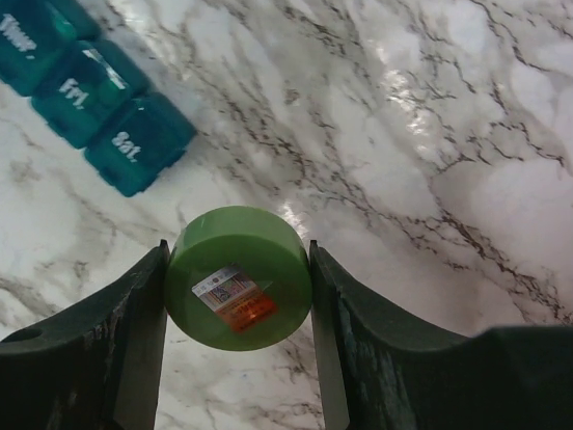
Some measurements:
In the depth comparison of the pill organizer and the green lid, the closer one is the green lid.
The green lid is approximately 1.7 inches in width.
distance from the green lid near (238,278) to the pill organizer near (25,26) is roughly 4.9 inches
